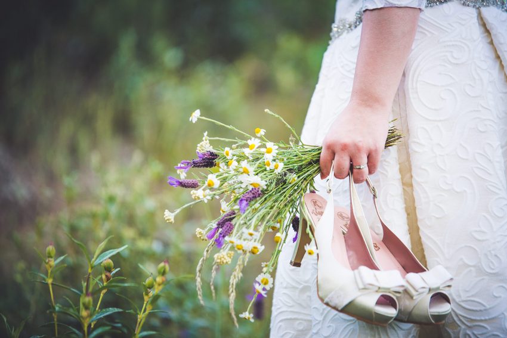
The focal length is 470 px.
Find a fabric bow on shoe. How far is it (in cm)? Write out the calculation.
Position in the image: (380, 280)
Endpoints: (354, 275), (405, 285)
Size in pixels = sqrt((405 - 354)^2 + (285 - 275)^2) = 52 px
Real size: about 6.4 cm
Depth = focal length * real size / size in pixels = 470 * 6.4 / 52 = 57.8 cm
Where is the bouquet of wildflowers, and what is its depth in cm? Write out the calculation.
Position in the image: (250, 199)
Endpoints: (203, 303), (282, 118)
Size in pixels = sqrt((282 - 203)^2 + (303 - 118)^2) = 201 px
Real size: about 29.5 cm
Depth = focal length * real size / size in pixels = 470 * 29.5 / 201 = 69.0 cm
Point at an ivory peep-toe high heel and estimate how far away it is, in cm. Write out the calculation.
Position in the image: (345, 265)
Endpoints: (302, 199), (386, 323)
Size in pixels = sqrt((386 - 302)^2 + (323 - 199)^2) = 150 px
Real size: about 18.8 cm
Depth = focal length * real size / size in pixels = 470 * 18.8 / 150 = 58.9 cm
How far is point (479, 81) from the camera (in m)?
0.699
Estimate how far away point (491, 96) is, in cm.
70.3
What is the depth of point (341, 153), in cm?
64.6
